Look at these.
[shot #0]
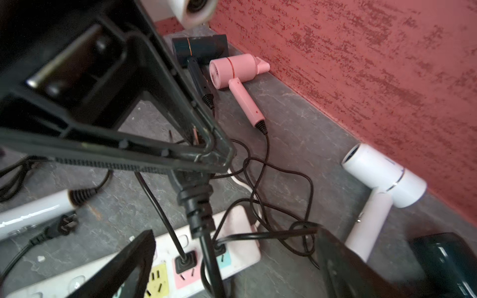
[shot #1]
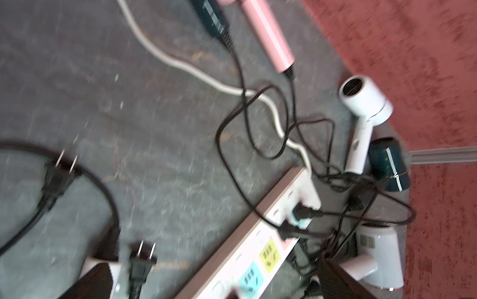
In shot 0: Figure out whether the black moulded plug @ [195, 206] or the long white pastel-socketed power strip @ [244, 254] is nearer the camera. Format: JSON {"value": "black moulded plug"}
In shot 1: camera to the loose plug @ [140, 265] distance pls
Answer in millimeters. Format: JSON {"value_mm": 209}
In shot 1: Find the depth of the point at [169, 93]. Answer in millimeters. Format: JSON {"value_mm": 265}
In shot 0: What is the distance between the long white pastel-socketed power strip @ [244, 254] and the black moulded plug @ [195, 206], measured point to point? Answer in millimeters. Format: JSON {"value_mm": 209}
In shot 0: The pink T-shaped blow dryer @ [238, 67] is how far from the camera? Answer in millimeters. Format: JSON {"value_mm": 419}
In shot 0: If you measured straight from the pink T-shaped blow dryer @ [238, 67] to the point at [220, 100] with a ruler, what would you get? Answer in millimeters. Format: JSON {"value_mm": 86}
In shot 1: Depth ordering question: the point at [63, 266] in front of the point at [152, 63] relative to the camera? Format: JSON {"value": true}
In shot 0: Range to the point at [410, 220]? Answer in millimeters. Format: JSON {"value_mm": 330}
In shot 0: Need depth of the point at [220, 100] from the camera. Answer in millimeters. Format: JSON {"value_mm": 437}
